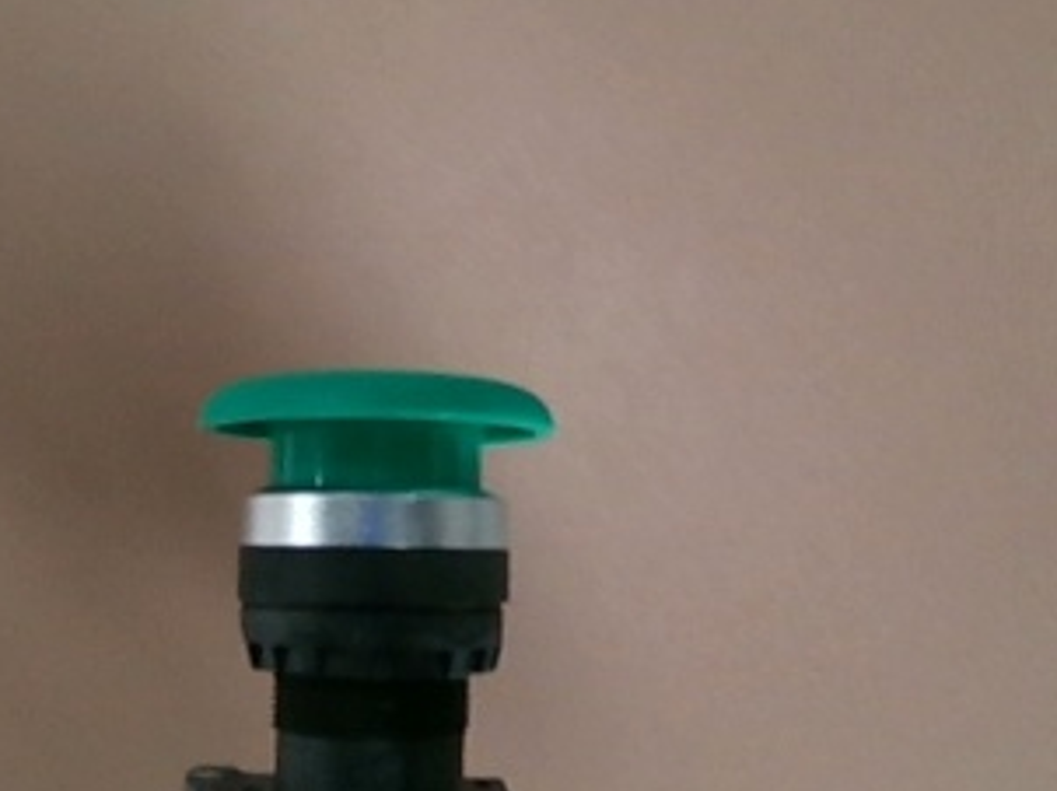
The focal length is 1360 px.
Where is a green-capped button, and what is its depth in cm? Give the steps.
Location: (348, 428)
Opposite edges: (218, 432), (551, 432)
Apparent size = 551 - 218 = 333 px
Real size ~ 3.5 cm
Depth = focal length * real size / apparent size = 1360 * 3.5 / 333 = 14.3 cm
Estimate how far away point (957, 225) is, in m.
0.36
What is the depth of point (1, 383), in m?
0.35
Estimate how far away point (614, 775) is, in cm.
37.7
